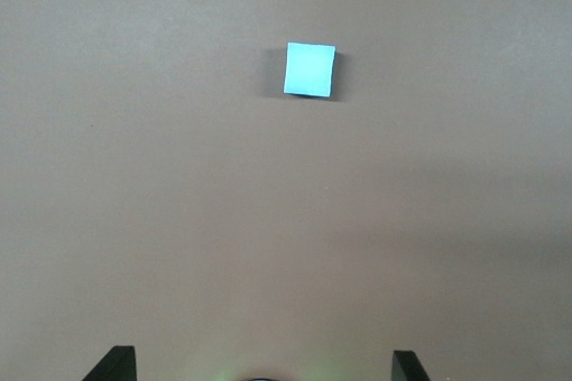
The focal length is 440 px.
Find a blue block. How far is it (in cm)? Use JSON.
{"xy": [308, 63], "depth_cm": 54.1}
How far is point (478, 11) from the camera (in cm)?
57.1
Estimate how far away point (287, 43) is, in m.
0.592
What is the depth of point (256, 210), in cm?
65.6
